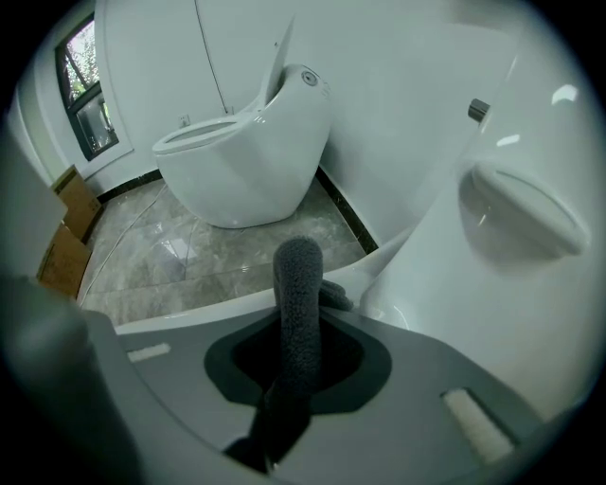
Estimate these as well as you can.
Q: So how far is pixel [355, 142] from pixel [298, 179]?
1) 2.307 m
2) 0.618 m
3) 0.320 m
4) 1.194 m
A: 3
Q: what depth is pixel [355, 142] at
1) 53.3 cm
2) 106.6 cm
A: 1
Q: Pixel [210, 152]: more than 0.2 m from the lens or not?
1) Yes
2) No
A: 1
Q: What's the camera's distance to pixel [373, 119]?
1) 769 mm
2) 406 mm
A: 2
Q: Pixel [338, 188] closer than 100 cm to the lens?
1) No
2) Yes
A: 2
